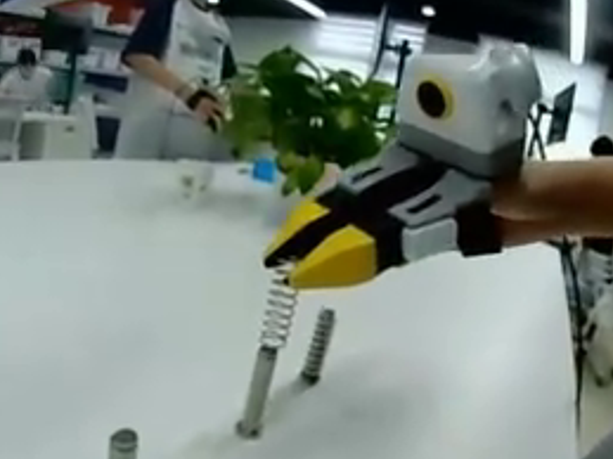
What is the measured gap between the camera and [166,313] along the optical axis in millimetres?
431

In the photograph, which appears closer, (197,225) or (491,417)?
(491,417)

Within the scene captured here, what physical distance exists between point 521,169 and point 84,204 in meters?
0.682

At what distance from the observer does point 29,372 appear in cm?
28.4

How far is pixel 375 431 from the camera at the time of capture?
32.0 centimetres

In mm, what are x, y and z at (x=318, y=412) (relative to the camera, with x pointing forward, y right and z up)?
(329, 10, -126)

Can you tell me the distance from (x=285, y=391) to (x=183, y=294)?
7.14 inches

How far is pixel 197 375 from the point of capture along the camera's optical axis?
34.1 cm

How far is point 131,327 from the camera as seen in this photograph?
385mm

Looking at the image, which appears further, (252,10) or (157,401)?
(252,10)

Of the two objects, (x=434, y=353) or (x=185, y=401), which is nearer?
(x=185, y=401)

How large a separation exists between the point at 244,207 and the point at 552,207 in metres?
0.758

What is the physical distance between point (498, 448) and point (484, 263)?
29.57 inches

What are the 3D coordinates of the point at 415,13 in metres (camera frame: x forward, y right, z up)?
(4.858, 1.185, 2.289)

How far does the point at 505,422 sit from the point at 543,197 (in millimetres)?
192

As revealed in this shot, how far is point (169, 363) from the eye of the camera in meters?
0.346

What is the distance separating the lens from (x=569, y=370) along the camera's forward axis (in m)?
0.526

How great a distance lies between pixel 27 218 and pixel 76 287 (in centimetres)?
26.2

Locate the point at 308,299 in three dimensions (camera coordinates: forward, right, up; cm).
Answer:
(55.7, 0.3, -7.8)

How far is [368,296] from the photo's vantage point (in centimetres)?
61.3

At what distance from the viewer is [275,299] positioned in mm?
265

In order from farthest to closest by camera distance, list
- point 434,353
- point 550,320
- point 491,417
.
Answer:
point 550,320
point 434,353
point 491,417

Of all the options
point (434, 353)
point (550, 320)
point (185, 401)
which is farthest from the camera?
point (550, 320)
